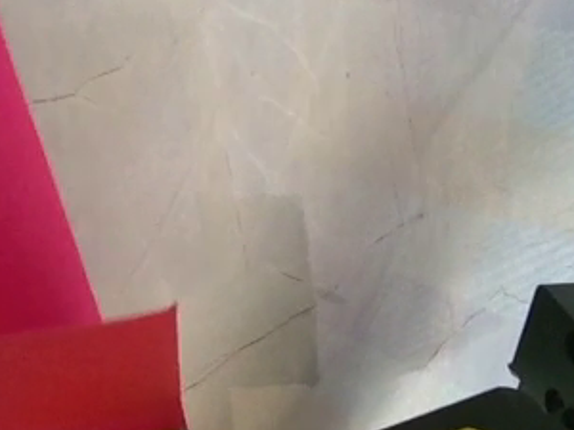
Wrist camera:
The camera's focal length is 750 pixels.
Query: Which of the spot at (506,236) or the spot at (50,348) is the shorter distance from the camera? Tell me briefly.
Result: The spot at (50,348), it seems.
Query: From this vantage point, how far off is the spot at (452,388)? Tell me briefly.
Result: About 242 millimeters from the camera.
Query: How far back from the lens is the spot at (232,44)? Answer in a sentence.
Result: That's 108 millimeters.
